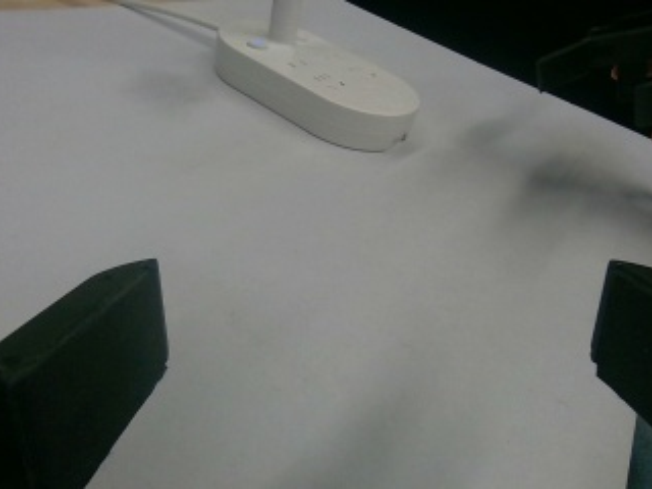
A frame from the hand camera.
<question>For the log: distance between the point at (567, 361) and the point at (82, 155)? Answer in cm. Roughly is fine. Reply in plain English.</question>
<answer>The distance is about 28 centimeters.</answer>
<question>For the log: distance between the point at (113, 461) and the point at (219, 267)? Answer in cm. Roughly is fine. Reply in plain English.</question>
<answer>The distance is about 9 centimeters.</answer>
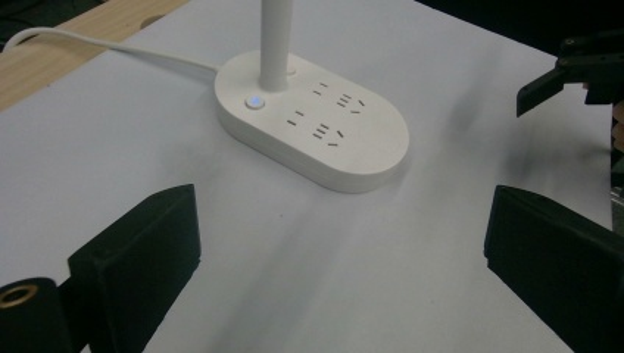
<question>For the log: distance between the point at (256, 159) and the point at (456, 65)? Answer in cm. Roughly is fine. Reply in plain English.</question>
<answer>The distance is about 28 centimeters.</answer>
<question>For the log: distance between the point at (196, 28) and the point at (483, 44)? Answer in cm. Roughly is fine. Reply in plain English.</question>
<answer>The distance is about 36 centimeters.</answer>
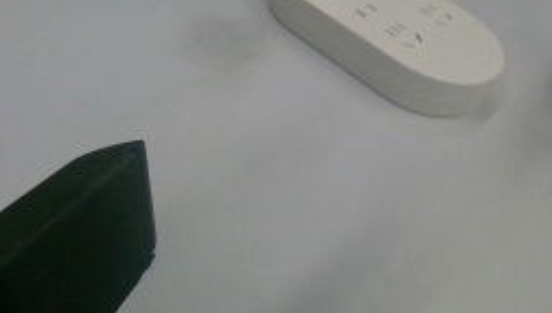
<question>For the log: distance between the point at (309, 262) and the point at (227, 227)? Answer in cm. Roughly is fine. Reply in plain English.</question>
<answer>The distance is about 4 centimeters.</answer>
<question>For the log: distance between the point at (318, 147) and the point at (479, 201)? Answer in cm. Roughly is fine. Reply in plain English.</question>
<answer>The distance is about 10 centimeters.</answer>
